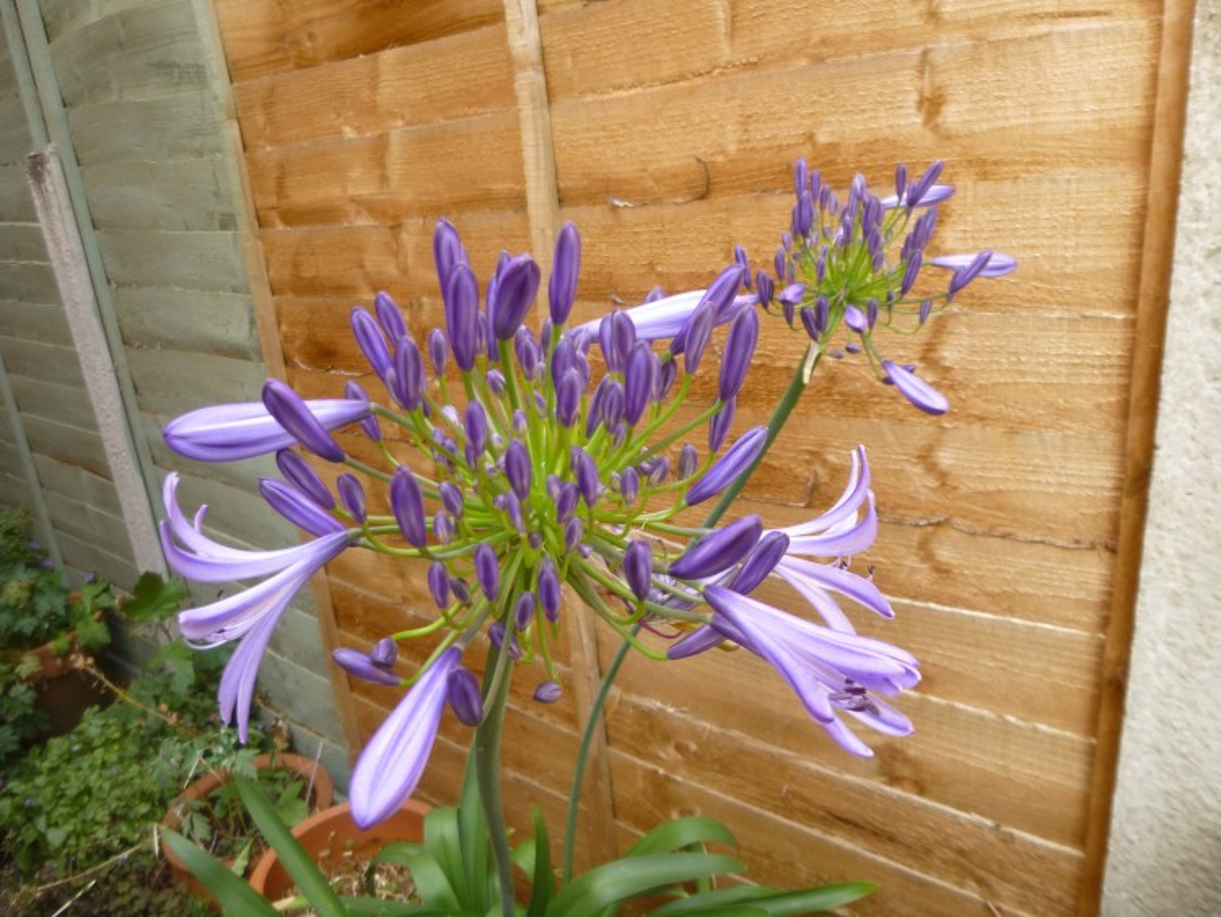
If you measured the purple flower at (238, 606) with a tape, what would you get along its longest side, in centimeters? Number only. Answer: 7.1
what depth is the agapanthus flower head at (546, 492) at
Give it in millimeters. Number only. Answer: 308
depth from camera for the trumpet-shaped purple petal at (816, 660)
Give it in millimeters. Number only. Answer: 277
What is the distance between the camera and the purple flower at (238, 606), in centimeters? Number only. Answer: 30.6
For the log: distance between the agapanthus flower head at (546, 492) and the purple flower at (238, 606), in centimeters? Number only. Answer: 8.3
